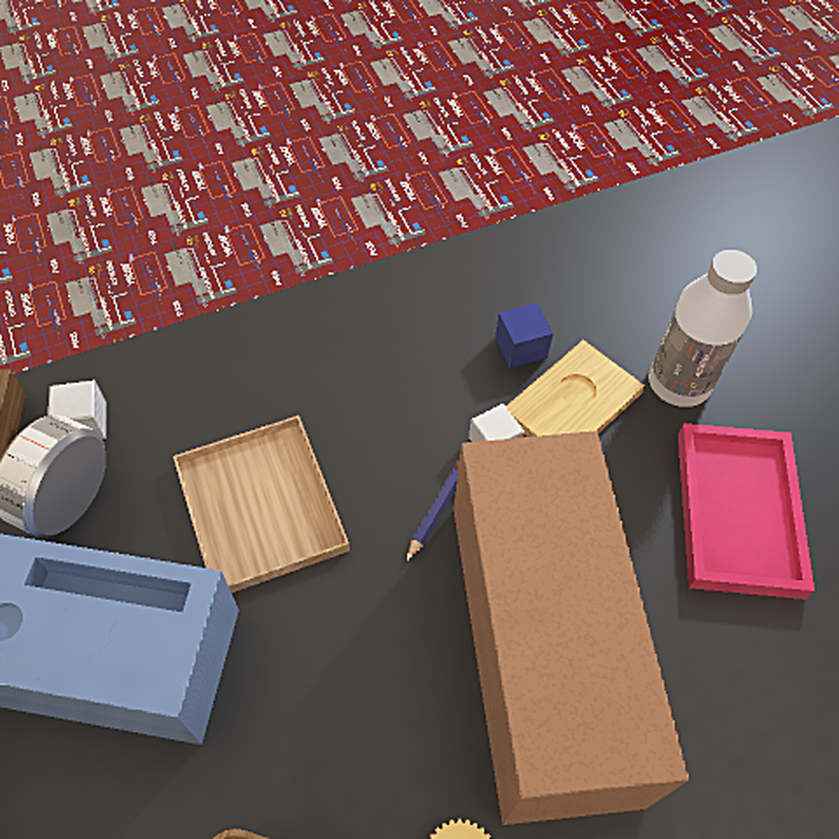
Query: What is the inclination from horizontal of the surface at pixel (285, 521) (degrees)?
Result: 0°
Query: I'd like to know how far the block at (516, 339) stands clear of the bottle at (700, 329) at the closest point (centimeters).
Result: 8.4 centimetres
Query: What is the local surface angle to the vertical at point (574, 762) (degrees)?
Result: 90°
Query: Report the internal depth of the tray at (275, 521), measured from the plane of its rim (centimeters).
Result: 1.1 centimetres
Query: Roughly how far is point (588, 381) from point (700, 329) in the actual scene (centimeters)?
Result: 10.9 centimetres
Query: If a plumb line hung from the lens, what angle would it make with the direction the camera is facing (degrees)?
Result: 32°
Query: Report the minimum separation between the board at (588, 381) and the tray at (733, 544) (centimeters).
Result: 4.4 centimetres
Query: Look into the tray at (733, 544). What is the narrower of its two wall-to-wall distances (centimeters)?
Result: 6.8 centimetres
